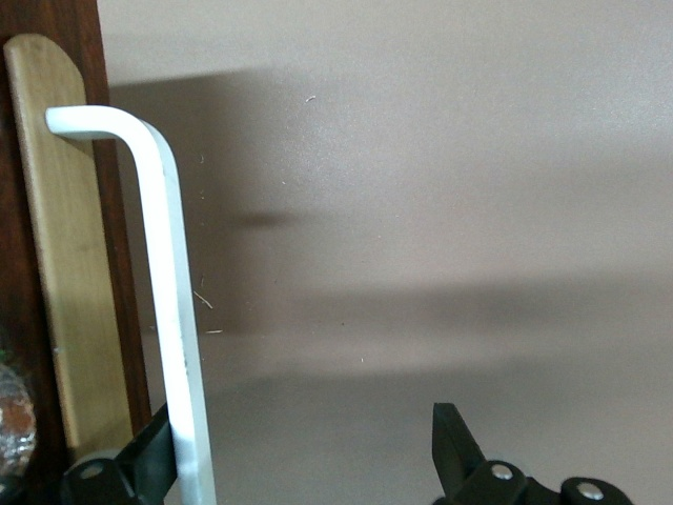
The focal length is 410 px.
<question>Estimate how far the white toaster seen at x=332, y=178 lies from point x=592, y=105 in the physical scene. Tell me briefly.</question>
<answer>This photo doesn't show any white toaster.</answer>
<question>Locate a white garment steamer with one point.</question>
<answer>The camera can't see the white garment steamer from here.</answer>
<question>How do the white bar handle seen at x=174, y=316 and point x=403, y=22 compare, which is closer to the camera? Answer in a sentence.</question>
<answer>Of the white bar handle seen at x=174, y=316 and point x=403, y=22, nearest the camera position is the white bar handle seen at x=174, y=316.</answer>
<question>How far off is point x=186, y=146 from whoever took this picture? Tell me briefly.</question>
<answer>Point x=186, y=146 is at a depth of 268 millimetres.</answer>
